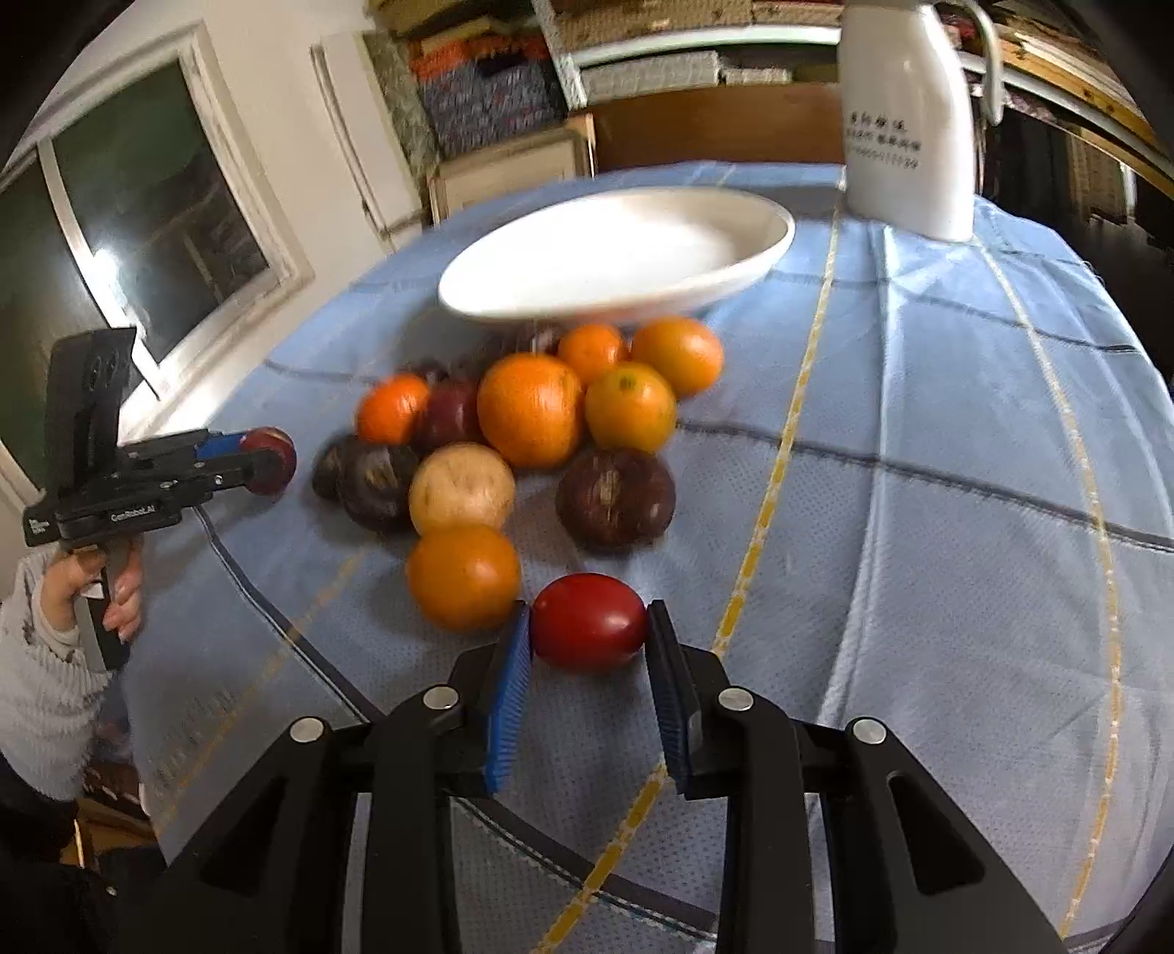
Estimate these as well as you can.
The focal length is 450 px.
**Which is longer in reality, the smaller red fruit at (589, 622) or the dark purple round fruit at (615, 497)?**
the dark purple round fruit

**If someone slid the biggest orange at (530, 409) over to the smaller red fruit at (589, 622), would it travel up or down in the frame?**
down

**Look at the biggest orange at (530, 409). Is the smaller red fruit at (589, 622) closer to the camera than that, or farther?**
closer

**From the biggest orange at (530, 409), in which camera directions and by how much does the dark purple round fruit at (615, 497) lie? Left/right, up/down, forward/back please.**
3.1 centimeters right / 3.3 centimeters down / 1.6 centimeters back

